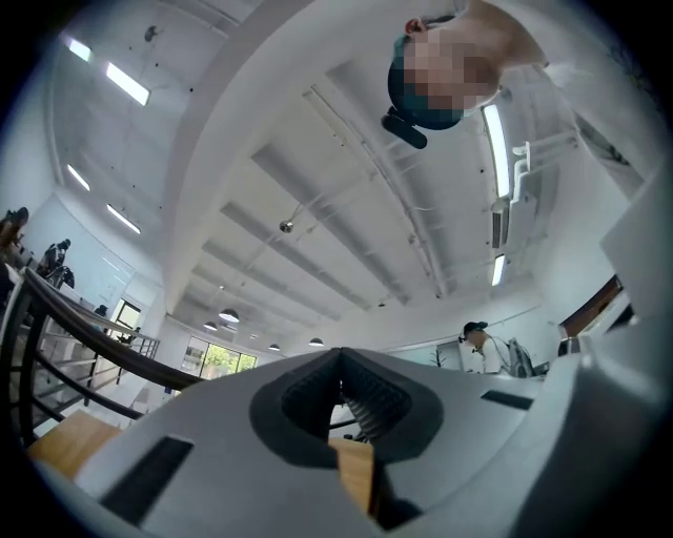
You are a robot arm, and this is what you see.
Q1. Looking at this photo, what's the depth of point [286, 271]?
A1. Approximately 4.20 m.

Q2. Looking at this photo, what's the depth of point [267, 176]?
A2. Approximately 2.07 m.

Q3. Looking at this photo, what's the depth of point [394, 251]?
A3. Approximately 3.35 m.

